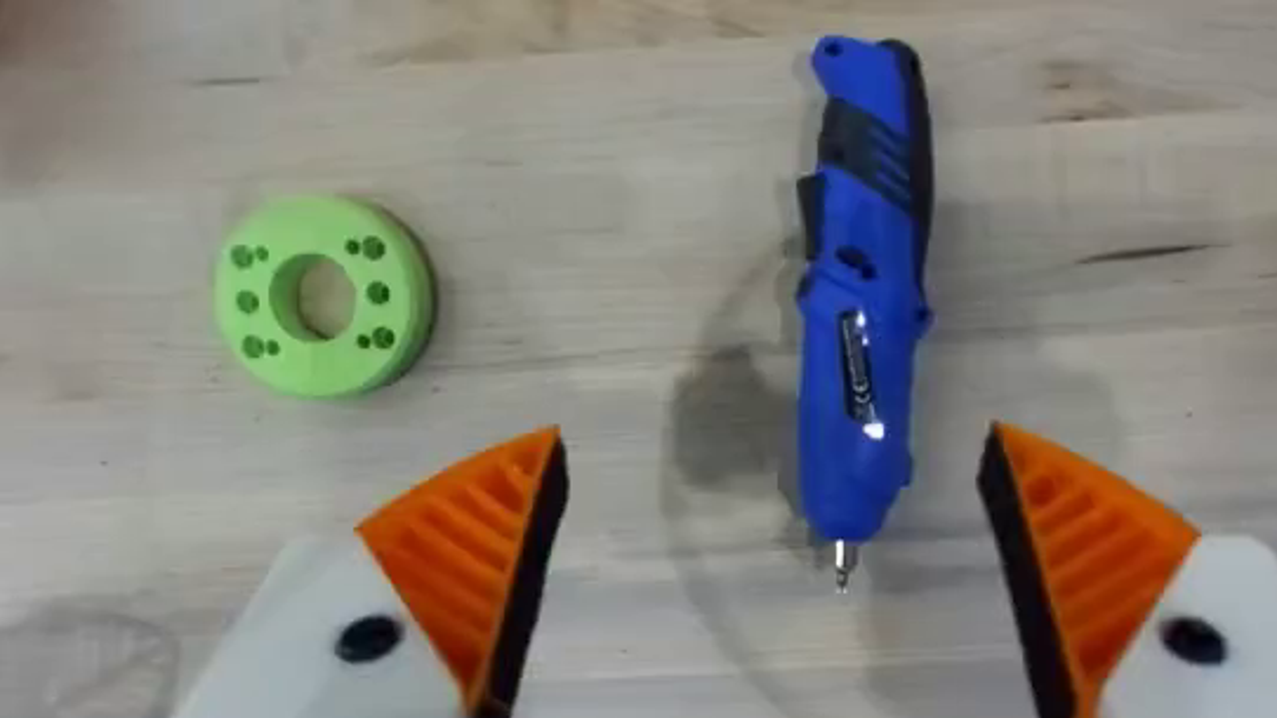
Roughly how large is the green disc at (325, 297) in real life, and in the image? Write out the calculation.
Physical size ≈ 9.2 cm
Edges: (215, 297), (432, 297)
Apparent size = 432 - 215 = 217 px
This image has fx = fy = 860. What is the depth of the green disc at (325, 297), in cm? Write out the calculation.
Distance from the camera = focal length × physical size / apparent size = 860 × 9.2 / 217 = 36.5 cm
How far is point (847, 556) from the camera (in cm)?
38.0
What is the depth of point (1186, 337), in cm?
37.7
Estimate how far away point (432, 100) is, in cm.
37.8
